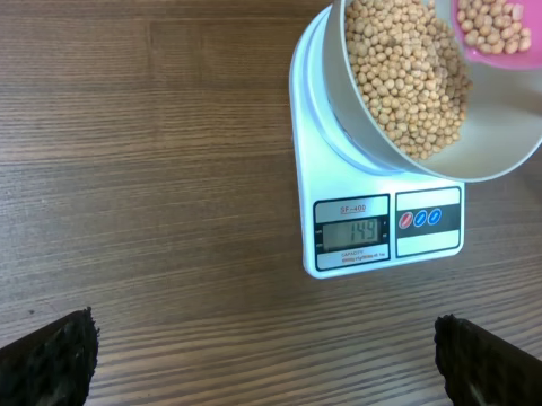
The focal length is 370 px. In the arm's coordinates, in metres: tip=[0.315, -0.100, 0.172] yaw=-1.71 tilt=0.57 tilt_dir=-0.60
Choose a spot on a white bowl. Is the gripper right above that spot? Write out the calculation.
White bowl: pixel (514, 99)
Going straight down, the gripper lands at: (205, 259)
Offset right in the picture ≈ 0.211 m
Offset up in the picture ≈ 0.118 m
Picture right, in the arm's axes = (cos(yaw), sin(yaw)) = (cos(-1.71), sin(-1.71)) = (-0.139, -0.990)
Picture up, in the arm's axes = (-sin(yaw), cos(yaw)) = (0.990, -0.139)
Move = offset right × picture right + offset up × picture up = 0.211 × (-0.139, -0.990) + 0.118 × (0.990, -0.139) = (0.087, -0.225) m
New position = tip + move = (0.315, -0.100) + (0.087, -0.225) = (0.402, -0.325) m
Distance to move = √(0.087² + (-0.225)²) = 0.241 m
Lined up (within 0.02 m)? 0.241 ≥ 0.02, so no
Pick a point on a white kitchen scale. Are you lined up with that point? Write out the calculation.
White kitchen scale: pixel (383, 214)
Going straight down, the gripper lands at: (205, 259)
Offset right in the picture ≈ 0.138 m
Offset up in the picture ≈ 0.034 m
Picture right, in the arm's axes = (cos(yaw), sin(yaw)) = (cos(-1.71), sin(-1.71)) = (-0.139, -0.990)
Picture up, in the arm's axes = (-sin(yaw), cos(yaw)) = (0.990, -0.139)
Move = offset right × picture right + offset up × picture up = 0.138 × (-0.139, -0.990) + 0.034 × (0.990, -0.139) = (0.014, -0.141) m
New position = tip + move = (0.315, -0.100) + (0.014, -0.141) = (0.329, -0.241) m
Distance to move = √(0.014² + (-0.141)²) = 0.142 m
Lined up (within 0.02 m)? 0.142 ≥ 0.02, so no
